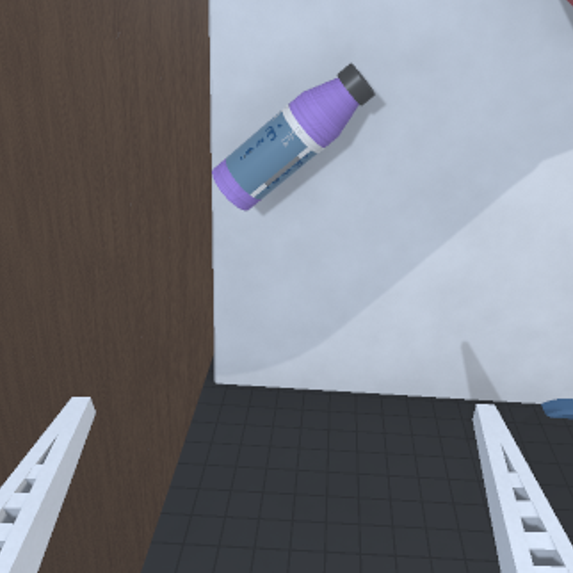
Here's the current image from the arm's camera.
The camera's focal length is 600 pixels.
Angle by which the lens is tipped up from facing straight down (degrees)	29 degrees
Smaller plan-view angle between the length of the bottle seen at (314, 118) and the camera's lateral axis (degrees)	42 degrees
